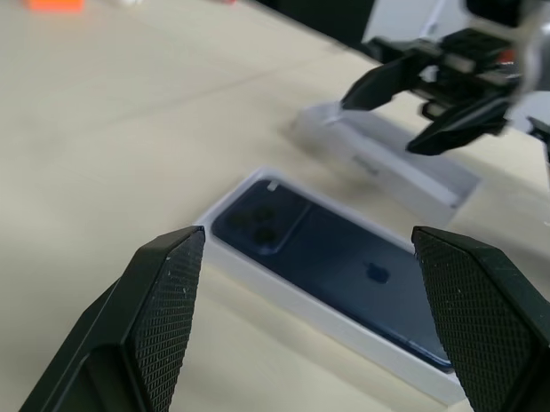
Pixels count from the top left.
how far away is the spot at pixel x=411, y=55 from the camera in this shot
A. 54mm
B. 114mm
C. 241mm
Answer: C.
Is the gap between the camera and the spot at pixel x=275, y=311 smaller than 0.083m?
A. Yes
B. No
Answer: B.
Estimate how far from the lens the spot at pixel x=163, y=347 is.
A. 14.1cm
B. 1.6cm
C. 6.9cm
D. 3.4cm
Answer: C.
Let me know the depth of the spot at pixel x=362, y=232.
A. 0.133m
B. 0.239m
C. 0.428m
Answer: B.
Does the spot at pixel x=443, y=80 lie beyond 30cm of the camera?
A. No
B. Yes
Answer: A.
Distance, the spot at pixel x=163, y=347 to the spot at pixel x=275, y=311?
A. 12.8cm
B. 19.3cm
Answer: A.
